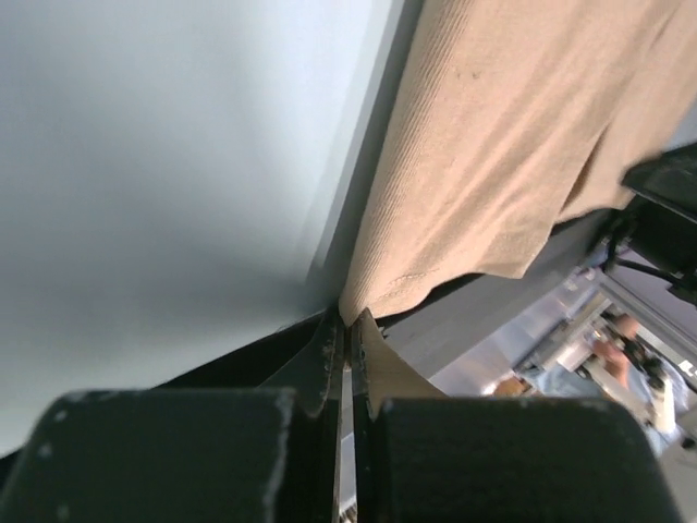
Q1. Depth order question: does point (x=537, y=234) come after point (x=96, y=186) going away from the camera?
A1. Yes.

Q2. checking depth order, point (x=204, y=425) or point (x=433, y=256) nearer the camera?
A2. point (x=204, y=425)

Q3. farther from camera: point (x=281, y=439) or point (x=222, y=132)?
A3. point (x=222, y=132)

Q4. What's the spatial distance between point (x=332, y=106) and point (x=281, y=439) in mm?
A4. 74

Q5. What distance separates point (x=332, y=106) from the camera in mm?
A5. 90

